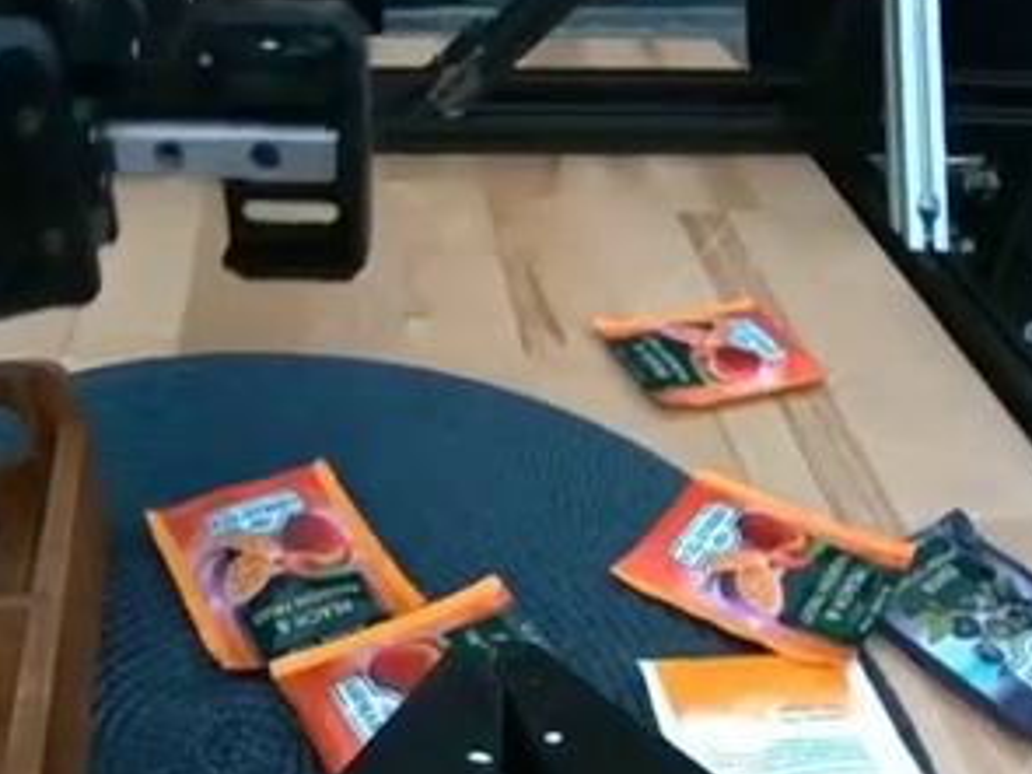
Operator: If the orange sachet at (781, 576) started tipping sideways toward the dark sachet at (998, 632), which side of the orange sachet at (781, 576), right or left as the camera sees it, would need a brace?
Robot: right
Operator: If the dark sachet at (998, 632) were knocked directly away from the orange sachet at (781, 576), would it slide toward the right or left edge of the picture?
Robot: right
